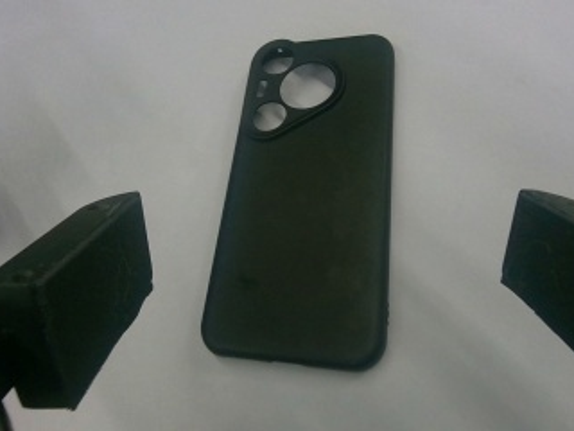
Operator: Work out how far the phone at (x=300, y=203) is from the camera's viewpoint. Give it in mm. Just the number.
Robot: 176
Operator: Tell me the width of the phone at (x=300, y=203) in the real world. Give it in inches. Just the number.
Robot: 3
